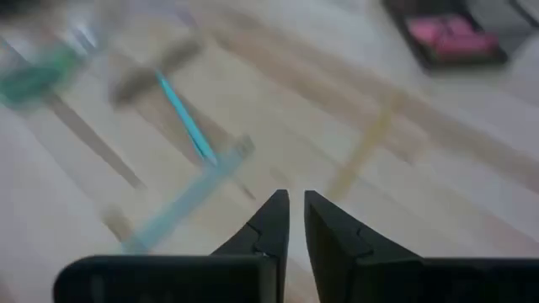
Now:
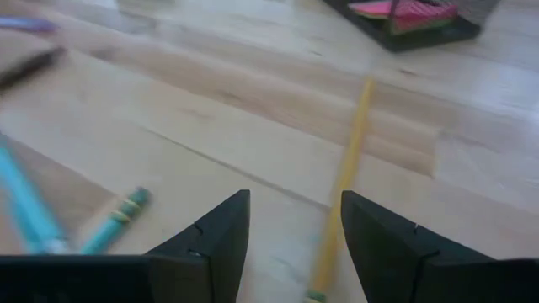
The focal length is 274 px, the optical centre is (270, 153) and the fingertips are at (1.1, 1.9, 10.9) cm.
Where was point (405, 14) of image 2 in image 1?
[444, 45]
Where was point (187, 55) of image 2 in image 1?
[278, 53]
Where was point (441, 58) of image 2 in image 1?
[465, 83]
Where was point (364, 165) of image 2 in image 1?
[373, 150]
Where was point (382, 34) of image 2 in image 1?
[424, 57]
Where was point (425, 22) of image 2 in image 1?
[461, 53]
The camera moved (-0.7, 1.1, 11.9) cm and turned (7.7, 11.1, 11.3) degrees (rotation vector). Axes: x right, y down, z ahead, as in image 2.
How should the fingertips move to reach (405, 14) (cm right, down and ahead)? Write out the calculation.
Match in image 1: (444, 45)
Lens distortion: small
Corrected for the turn = (444, 45) rotated by (-7.7, -11.1, -11.3) degrees = (354, 70)
Parallax in y = 70 - 14 = 56 px
Pixels from centre = 70 - 153 = -83 px
Depth = (focal length * move down - pixels from centre * move ahead) / parallax = (274 * 1.1 - (-83) * 11.9) / 56 = (301.4 - (-987.7)) / 56 = 1289.1 / 56 = 23.0 cm
Right of the camera: about 11.5 cm
Down from the camera: about -11.8 cm
From the fingertips = (right, down, depth) - fingertips = (11.5, -11.8, 23.0) - (1.1, 1.9, 10.9) = (10.4, -13.7, 12.1) cm
Between the fingers? no
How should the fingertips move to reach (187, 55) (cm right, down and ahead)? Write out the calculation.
Match in image 1: (278, 53)
Lens distortion: small
Corrected for the turn = (278, 53) rotated by (-7.7, -11.1, -11.3) degrees = (210, 97)
Parallax in y = 97 - 55 = 42 px
Pixels from centre = 97 - 153 = -56 px
Depth = (focal length * move down - pixels from centre * move ahead) / parallax = (274 * 1.1 - (-56) * 11.9) / 42 = (301.4 - (-666.4)) / 42 = 967.8 / 42 = 23.0 cm
Right of the camera = (x - centre x) * depth / focal length = (187 - 270) * 23.0 / 274 = -7.0 cm
Down from the camera = (y - centre y) * depth / focal length = (55 - 153) * 23.0 / 274 = -8.2 cm
From the fingertips = (right, down, depth) - fingertips = (-7.0, -8.2, 23.0) - (1.1, 1.9, 10.9) = (-8.1, -10.1, 12.1) cm
Between the fingers? no
